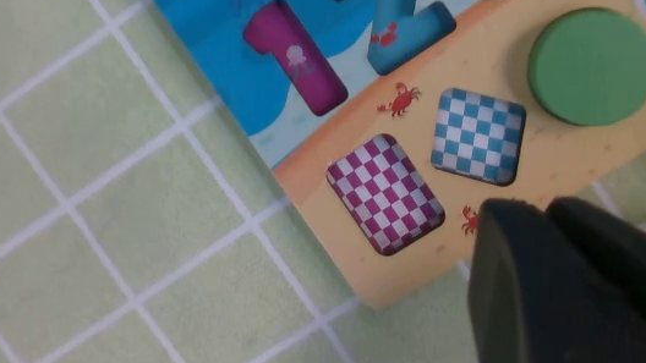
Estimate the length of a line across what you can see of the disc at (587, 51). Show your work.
Actual span ≈ 3.4 cm
Opposite edges: (587, 9), (587, 125)
Span in the image = 125 - 9 = 116 px
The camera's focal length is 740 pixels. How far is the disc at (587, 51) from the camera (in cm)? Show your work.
Depth = focal length * actual span / span in the image = 740 * 3.4 / 116 = 21.7 cm
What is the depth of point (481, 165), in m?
0.229
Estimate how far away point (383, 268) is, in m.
0.236
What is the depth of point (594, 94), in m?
0.218
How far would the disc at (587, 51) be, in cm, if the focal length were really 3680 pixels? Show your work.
Depth = focal length * actual span / span in the image = 3680 * 3.4 / 116 = 107.9 cm
